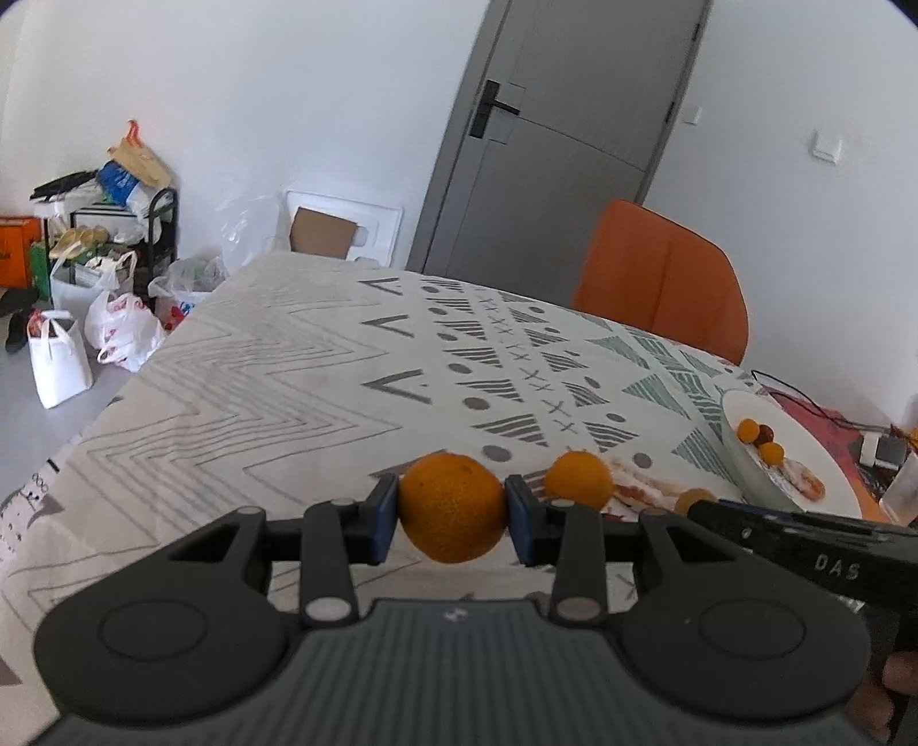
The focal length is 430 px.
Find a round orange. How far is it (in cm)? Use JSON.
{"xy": [451, 501], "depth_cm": 12.6}
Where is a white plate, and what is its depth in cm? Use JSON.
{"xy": [738, 405], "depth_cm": 36.9}
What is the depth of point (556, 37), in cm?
116.6
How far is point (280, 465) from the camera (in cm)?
19.6
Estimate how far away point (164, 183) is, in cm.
117.6
